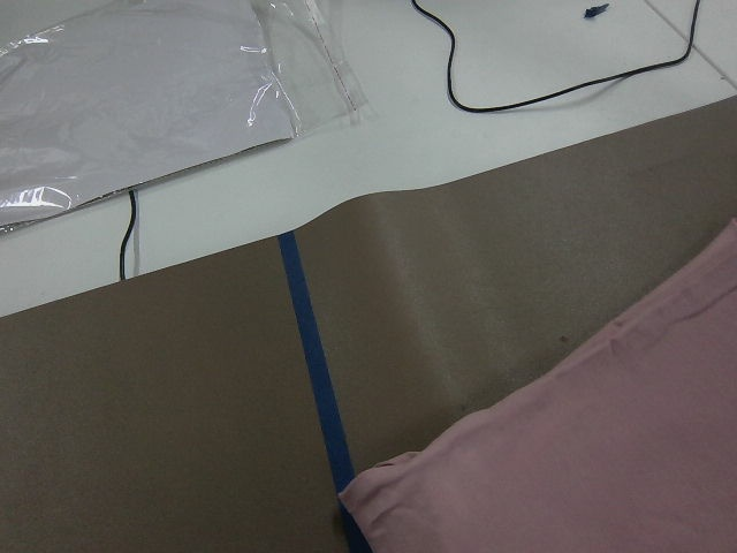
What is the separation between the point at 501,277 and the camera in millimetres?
286

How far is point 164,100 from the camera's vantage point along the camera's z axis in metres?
0.560

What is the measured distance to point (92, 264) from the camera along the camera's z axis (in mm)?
466

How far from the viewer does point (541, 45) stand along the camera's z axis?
0.544 metres

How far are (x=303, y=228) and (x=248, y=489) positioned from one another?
0.148 metres

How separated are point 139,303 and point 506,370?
207mm

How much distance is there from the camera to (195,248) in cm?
46.1

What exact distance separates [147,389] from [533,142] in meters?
0.373

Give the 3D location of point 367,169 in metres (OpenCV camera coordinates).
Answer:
(-0.001, -0.099, 0.484)

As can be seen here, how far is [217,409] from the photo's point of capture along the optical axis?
26.8 centimetres

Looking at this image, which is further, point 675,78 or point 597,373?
point 675,78

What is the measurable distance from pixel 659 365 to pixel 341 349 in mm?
153

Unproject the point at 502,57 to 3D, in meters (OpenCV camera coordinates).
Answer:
(0.135, -0.225, 0.542)

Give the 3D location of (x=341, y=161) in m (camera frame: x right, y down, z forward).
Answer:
(-0.026, -0.109, 0.494)

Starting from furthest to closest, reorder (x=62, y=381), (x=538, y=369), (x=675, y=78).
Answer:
(x=675, y=78) > (x=62, y=381) > (x=538, y=369)

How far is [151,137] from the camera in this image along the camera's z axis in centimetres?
53.7

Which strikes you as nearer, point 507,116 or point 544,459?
point 544,459

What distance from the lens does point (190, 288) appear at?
12.20 inches

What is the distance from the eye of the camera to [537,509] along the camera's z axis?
0.740ft

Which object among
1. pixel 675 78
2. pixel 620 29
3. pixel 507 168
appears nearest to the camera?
pixel 507 168

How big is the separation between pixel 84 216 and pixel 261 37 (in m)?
0.275

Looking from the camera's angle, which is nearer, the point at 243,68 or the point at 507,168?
the point at 507,168

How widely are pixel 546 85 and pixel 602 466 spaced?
393 millimetres
